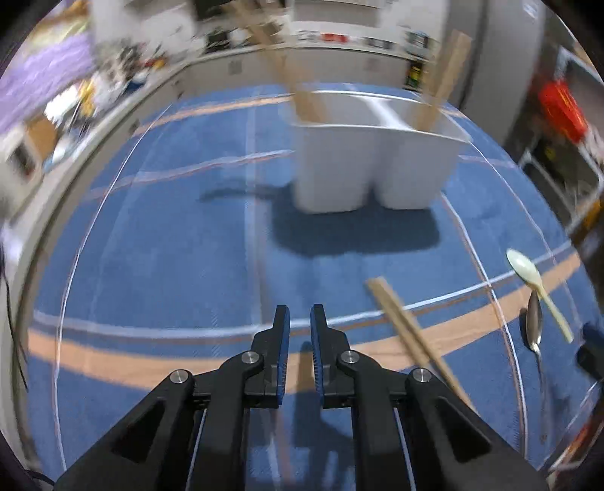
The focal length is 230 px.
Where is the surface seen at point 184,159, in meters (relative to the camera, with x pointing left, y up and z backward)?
(0.156, 0.123, -0.265)

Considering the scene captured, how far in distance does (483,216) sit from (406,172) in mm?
146

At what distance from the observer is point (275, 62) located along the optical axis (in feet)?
0.45

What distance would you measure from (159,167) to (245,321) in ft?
0.81

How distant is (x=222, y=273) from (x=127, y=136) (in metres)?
0.99

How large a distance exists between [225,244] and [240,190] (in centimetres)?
6.6

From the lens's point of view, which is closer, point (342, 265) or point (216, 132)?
point (342, 265)

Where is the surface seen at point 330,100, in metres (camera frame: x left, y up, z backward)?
(-0.026, 0.130, -0.169)

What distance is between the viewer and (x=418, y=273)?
0.579ft

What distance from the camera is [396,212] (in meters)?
0.21

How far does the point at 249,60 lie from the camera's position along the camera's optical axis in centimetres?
137.2

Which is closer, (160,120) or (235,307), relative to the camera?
(235,307)

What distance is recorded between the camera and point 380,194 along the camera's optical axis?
0.690 ft

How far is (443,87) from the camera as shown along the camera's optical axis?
0.15 meters

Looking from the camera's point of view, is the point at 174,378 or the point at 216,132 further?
the point at 216,132

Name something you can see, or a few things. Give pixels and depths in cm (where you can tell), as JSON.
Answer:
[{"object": "pale plastic spoon", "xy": [536, 287]}, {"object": "white holder", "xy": [378, 162], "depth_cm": 15.6}, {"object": "metal spoon", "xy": [534, 325]}, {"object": "blue cloth", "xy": [170, 246], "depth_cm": 18.9}]

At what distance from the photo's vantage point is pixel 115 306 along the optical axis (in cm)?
15.4

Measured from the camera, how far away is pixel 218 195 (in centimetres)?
22.3
